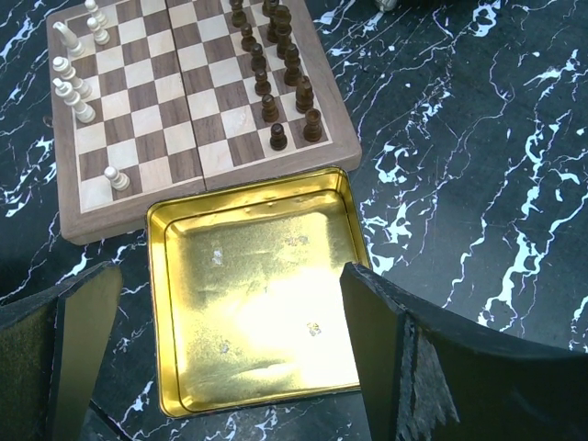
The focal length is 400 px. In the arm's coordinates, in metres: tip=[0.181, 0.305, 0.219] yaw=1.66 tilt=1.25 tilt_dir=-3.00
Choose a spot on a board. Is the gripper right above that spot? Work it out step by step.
Board: at (178, 129)
Where the gripper would land: (279, 330)
Gap right in the picture ≈ -0.086 m
Gap up in the picture ≈ 0.189 m
Picture right, in the arm's axes = (cos(yaw), sin(yaw)) = (cos(1.66), sin(1.66)) = (-0.089, 0.996)
Picture up, in the arm's axes = (-sin(yaw), cos(yaw)) = (-0.996, -0.089)
Move = gap right × picture right + gap up × picture up = -0.086 × (-0.089, 0.996) + 0.189 × (-0.996, -0.089) = (-0.181, -0.102) m
Goal = tip + move = (0.181, 0.305) + (-0.181, -0.102) = (0.000, 0.203) m
Distance to move = √((-0.181)² + (-0.102)²) = 0.208 m
Lined up (within 0.02 m)? 0.208 ≥ 0.02, so no
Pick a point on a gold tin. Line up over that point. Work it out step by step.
Gold tin: at (254, 243)
Where the gripper would land: (279, 330)
Gap right in the picture ≈ -0.018 m
Gap up in the picture ≈ 0.077 m
Picture right, in the arm's axes = (cos(yaw), sin(yaw)) = (cos(1.66), sin(1.66)) = (-0.089, 0.996)
Picture up, in the arm's axes = (-sin(yaw), cos(yaw)) = (-0.996, -0.089)
Move = gap right × picture right + gap up × picture up = -0.018 × (-0.089, 0.996) + 0.077 × (-0.996, -0.089) = (-0.075, -0.025) m
Goal = tip + move = (0.181, 0.305) + (-0.075, -0.025) = (0.106, 0.280) m
Distance to move = √((-0.075)² + (-0.025)²) = 0.079 m
Lined up before moving (within 0.02 m)? 0.079 ≥ 0.02, so no
